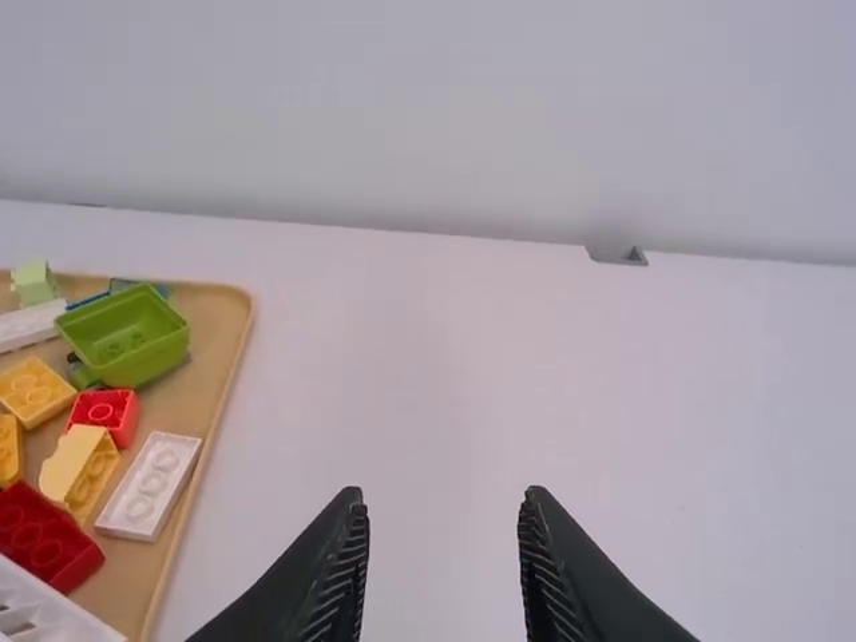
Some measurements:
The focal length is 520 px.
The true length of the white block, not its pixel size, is 7 cm.
